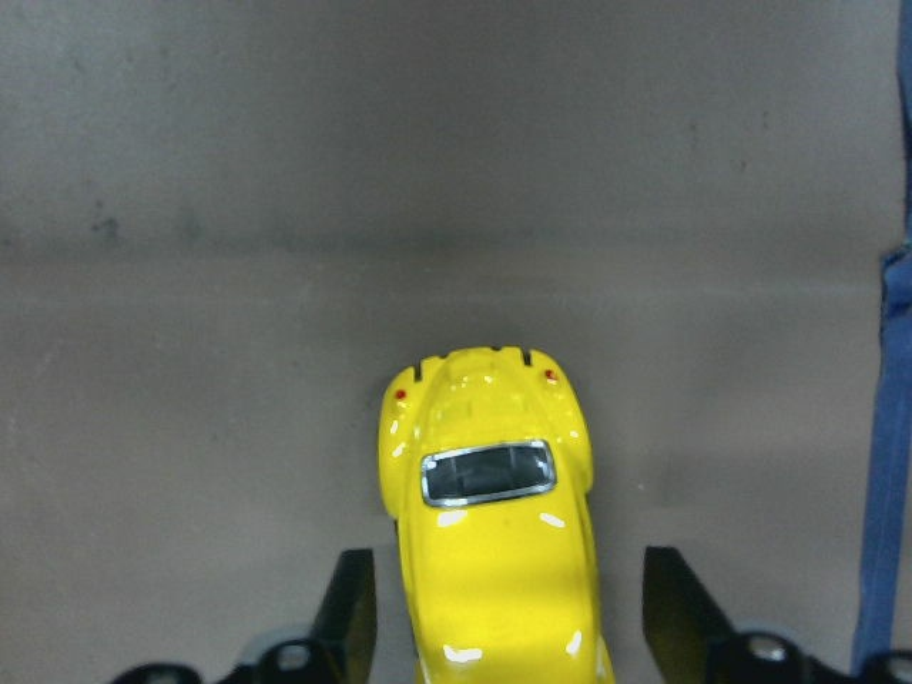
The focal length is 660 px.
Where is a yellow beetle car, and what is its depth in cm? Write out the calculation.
Location: (486, 452)
Endpoints: (397, 530), (587, 511)
Apparent span = √((587 - 397)² + (530 - 511)²) = 191 px
True span ≈ 3.9 cm
Depth = focal length · true span / apparent span = 660 · 3.9 / 191 = 13.5 cm
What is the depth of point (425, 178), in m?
0.152
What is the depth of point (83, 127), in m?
0.149
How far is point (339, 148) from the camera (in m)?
0.150
